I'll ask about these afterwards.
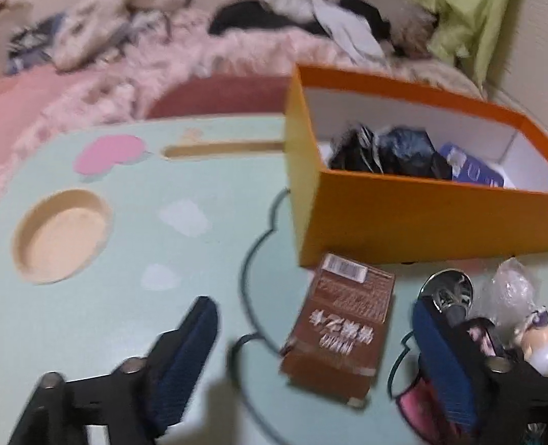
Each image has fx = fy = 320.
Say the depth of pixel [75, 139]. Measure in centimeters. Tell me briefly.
Pixel [75, 139] sits about 25.5 cm away.

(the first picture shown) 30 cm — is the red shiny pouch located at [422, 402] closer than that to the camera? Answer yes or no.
Yes

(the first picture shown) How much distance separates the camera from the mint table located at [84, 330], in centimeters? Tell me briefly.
Looks like 14.6 cm.

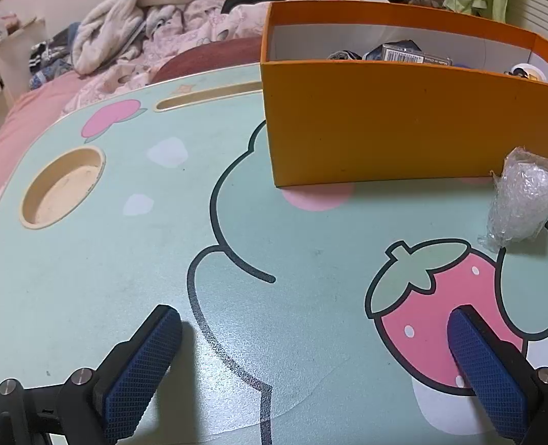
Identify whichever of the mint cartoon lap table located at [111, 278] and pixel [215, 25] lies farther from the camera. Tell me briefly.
Farther: pixel [215, 25]

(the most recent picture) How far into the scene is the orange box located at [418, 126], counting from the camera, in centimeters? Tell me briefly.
13.1 cm or so.

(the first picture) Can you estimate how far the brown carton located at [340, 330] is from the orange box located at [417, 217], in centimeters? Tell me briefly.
Looks like 6.9 cm.

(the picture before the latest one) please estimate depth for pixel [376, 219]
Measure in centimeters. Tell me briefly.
Looks like 14.8 cm.

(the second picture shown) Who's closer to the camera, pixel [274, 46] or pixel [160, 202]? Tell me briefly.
Pixel [160, 202], I think.

